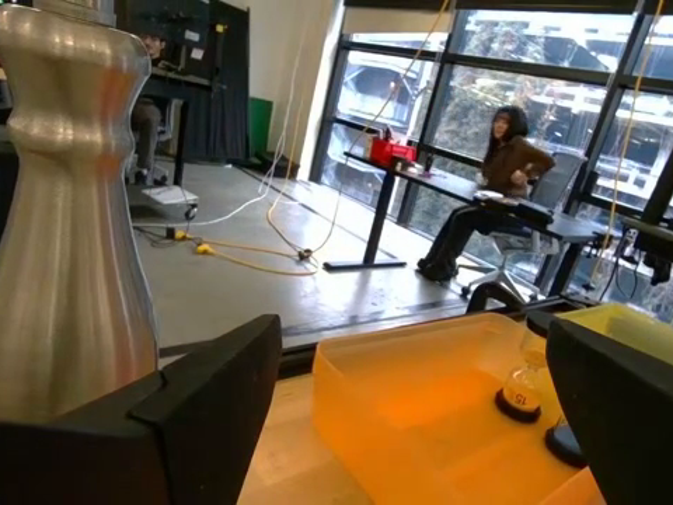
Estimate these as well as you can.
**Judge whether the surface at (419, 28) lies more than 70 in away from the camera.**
Yes.

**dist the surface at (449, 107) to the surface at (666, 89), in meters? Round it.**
Approximately 1.71 m.

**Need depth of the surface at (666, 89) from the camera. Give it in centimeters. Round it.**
Approximately 270 cm.

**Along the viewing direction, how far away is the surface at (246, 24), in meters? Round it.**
Approximately 4.24 m.

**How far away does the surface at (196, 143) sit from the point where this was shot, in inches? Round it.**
Approximately 188 in.

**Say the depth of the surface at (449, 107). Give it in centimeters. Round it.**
Approximately 401 cm.

